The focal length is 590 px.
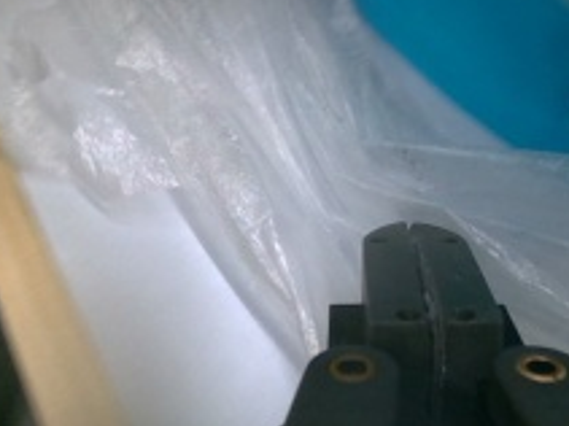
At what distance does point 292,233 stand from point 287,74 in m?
0.039

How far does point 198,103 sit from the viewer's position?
0.124 meters

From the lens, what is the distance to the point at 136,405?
0.378ft

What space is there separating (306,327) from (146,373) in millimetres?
40

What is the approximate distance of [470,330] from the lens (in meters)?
0.072

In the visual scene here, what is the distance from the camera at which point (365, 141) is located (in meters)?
0.112

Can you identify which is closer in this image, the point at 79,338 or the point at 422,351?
the point at 422,351

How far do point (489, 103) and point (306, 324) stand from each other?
4.9 cm

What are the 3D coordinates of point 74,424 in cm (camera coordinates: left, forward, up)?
(4.1, 11.9, -4.2)

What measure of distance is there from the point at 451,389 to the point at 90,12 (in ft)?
0.438

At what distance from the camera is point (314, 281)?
97 mm

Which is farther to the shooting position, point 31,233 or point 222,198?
point 31,233

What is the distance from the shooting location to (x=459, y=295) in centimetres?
7.7

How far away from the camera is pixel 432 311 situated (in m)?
0.076

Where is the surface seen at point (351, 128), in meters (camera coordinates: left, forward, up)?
(-0.013, 0.114, 0.016)

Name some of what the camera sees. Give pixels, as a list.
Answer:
- film (233, 117)

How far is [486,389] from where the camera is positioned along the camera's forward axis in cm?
7.0

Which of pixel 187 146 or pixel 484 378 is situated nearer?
pixel 484 378
